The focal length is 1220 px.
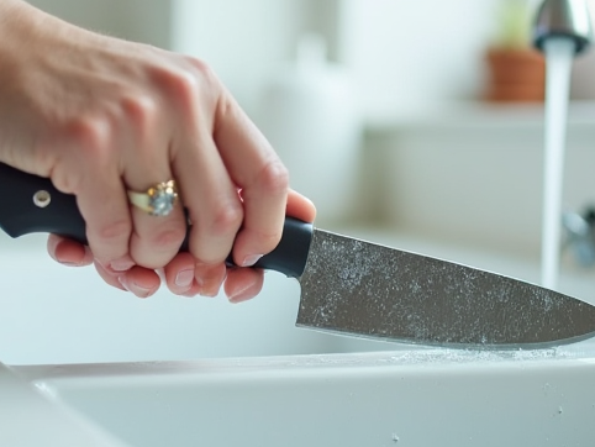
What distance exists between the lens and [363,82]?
1857 mm

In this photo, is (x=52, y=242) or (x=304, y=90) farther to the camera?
(x=304, y=90)

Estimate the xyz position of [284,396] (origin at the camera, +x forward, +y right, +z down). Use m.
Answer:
(0.67, -0.01, 0.09)

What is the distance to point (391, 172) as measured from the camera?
1.78 m

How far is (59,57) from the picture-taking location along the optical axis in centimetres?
52

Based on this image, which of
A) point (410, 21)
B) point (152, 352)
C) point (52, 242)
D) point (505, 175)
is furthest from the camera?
point (410, 21)

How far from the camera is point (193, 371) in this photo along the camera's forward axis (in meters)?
0.67

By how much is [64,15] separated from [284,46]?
1.50 ft

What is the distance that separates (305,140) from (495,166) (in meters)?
0.33

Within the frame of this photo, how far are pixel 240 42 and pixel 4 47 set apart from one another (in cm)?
141

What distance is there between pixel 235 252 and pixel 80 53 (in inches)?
5.4

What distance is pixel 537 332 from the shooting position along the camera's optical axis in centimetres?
71

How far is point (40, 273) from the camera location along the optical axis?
1.27 metres

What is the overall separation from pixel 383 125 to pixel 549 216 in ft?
2.62

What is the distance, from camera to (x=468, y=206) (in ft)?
5.10

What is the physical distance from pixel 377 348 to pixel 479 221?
1.61ft

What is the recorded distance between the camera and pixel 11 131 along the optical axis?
53cm

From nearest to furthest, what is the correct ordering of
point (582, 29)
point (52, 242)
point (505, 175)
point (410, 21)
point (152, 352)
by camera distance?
point (52, 242)
point (582, 29)
point (152, 352)
point (505, 175)
point (410, 21)

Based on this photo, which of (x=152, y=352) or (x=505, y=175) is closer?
(x=152, y=352)

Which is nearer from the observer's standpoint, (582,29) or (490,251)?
(582,29)

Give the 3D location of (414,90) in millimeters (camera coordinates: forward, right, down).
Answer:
(1892, 181, -206)

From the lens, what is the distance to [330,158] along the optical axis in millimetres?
1759

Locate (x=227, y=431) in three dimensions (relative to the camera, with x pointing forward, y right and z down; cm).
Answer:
(67, -4, 11)
